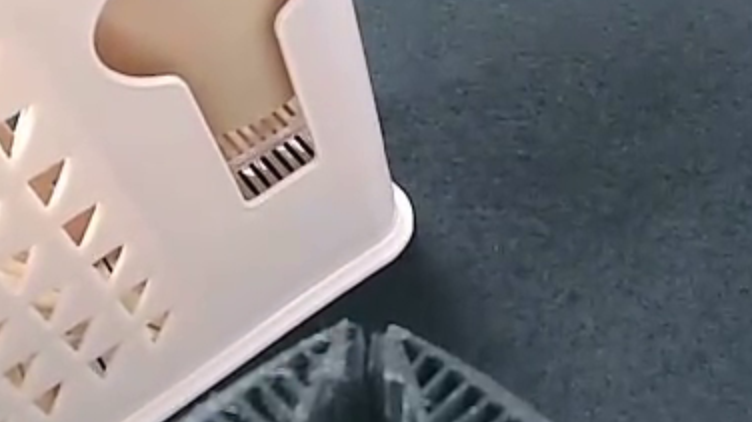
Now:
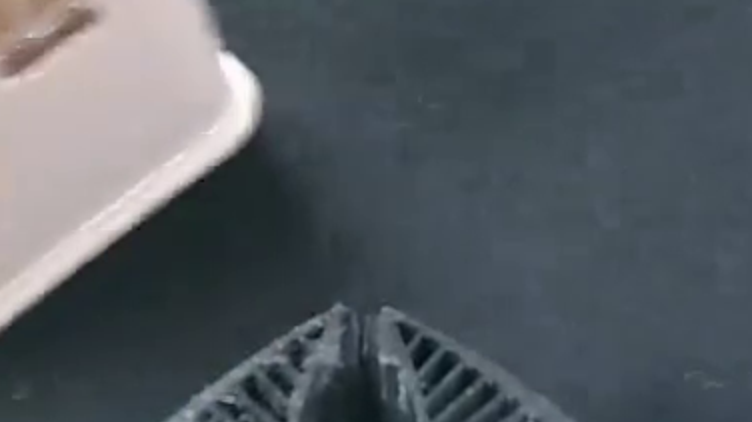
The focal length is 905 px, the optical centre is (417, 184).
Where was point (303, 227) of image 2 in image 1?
[444, 324]
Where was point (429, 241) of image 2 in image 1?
[545, 341]
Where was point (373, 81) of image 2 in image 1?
[502, 209]
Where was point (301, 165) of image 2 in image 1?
[443, 273]
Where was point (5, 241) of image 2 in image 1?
[223, 321]
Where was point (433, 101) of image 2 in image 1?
[551, 227]
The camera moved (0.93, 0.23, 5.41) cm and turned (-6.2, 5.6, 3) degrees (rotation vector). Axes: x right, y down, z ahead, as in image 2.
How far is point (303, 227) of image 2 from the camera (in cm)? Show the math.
Same point in image 1: (444, 324)
Lens distortion: small
With the camera's turn undone = (444, 324) rotated by (6.2, -5.6, -3) degrees = (360, 226)
Disparity in x = 360 − 303 = 57 px
Pixels from centre = 360 − 417 = -57 px
Depth = (focal length × move right − pixels from centre × move ahead) ÷ disparity = (905 × 0.93 − (-57) × 5.41) ÷ 57 = (841.65 − (-308.37)) ÷ 57 = 1150.02 ÷ 57 = 20.2 cm
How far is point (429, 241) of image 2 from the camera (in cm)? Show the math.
Same point in image 1: (545, 341)
Lens distortion: small
With the camera's turn undone = (545, 341) rotated by (6.2, -5.6, -3) degrees = (460, 236)
Disparity in x = 460 − 429 = 31 px
Pixels from centre = 460 − 417 = 43 px
Depth = (focal length × move right − pixels from centre × move ahead) ÷ disparity = (905 × 0.93 − 43 × 5.41) ÷ 31 = (841.65 − 232.63) ÷ 31 = 609.02 ÷ 31 = 19.6 cm
